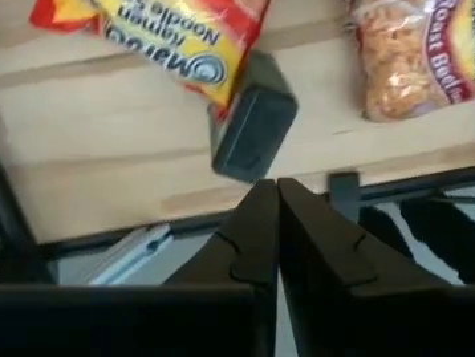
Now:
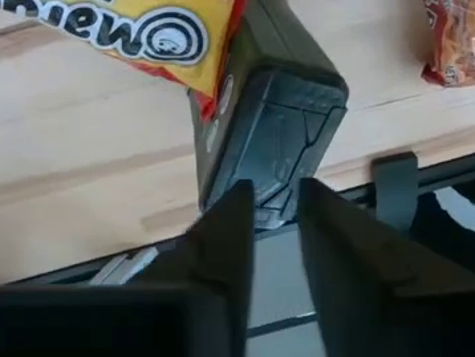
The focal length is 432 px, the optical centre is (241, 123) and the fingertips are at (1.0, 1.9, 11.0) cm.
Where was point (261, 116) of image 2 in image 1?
[248, 118]
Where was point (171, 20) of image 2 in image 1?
[208, 59]
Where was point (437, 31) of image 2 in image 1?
[363, 85]
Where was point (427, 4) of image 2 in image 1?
[359, 68]
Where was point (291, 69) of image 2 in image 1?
[268, 89]
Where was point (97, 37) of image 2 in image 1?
[167, 65]
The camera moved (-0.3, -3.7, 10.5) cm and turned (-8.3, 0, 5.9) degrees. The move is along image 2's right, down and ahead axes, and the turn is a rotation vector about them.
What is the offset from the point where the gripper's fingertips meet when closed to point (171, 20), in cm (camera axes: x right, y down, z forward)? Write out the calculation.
Match in image 1: (208, 59)
Lens distortion: small
Corrected for the turn = (208, 59) rotated by (8.3, 0, -5.9) degrees = (197, -3)
Parallax in x = 197 - 171 = 26 px
Pixels from centre = 197 - 241 = -44 px
Depth = (focal length * move right - pixels from centre * move ahead) / parallax = (432 * (-0.3) - (-44) * 10.5) / 26 = (-129.6 - (-462)) / 26 = 332.4 / 26 = 12.8 cm
Right of the camera = (x - centre x) * depth / focal length = (171 - 241) * 12.8 / 432 = -2.1 cm
Down from the camera = (y - centre y) * depth / focal length = (20 - 123) * 12.8 / 432 = -3.1 cm
Offset = (right, down, depth) - fingertips = (-2.1, -3.1, 12.8) - (1.0, 1.9, 11.0) = (-3.1, -5.0, 1.8) cm
Would the fingertips close on that exact spot? no
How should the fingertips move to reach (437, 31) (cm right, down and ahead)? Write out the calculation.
Match in image 1: (363, 85)
Lens distortion: small
Corrected for the turn = (363, 85) rotated by (8.3, 0, -5.9) degrees = (358, 8)
Parallax in x = 358 - 437 = -79 px
Pixels from centre = 358 - 241 = 117 px
Depth = (focal length * move right - pixels from centre * move ahead) / parallax = (432 * (-0.3) - 117 * 10.5) / (-79) = (-129.6 - 1228.5) / (-79) = -1358.1 / (-79) = 17.2 cm
Right of the camera = (x - centre x) * depth / focal length = (437 - 241) * 17.2 / 432 = 7.8 cm
Down from the camera = (y - centre y) * depth / focal length = (31 - 123) * 17.2 / 432 = -3.7 cm
Offset = (right, down, depth) - fingertips = (7.8, -3.7, 17.2) - (1.0, 1.9, 11.0) = (6.8, -5.6, 6.2) cm
Would the fingertips close on that exact spot? no
